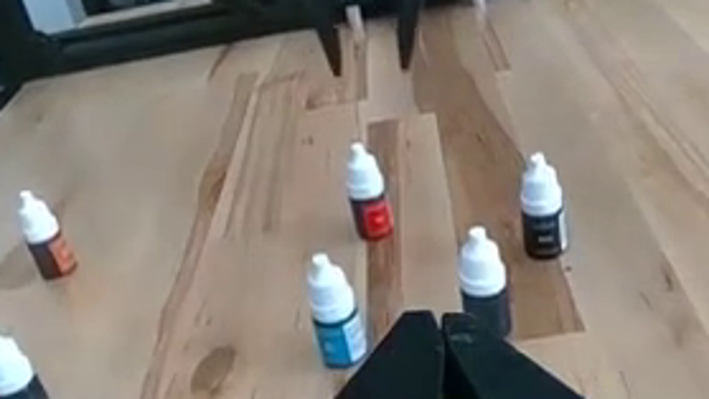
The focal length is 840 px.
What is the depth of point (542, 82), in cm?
53.9
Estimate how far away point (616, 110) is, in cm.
48.6
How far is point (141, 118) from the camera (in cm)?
62.7
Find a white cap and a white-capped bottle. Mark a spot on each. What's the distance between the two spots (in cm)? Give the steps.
White cap: at (481, 252), depth ≈ 31.9 cm
White-capped bottle: at (334, 306), depth ≈ 32.6 cm
Gap across the image ≈ 6.0 cm
Depth gap = 32.6 − 31.9 = 0.7 cm
Distance = √(gap across the image² + depth gap²) = √(6.0² + 0.7²) = 6.0 cm
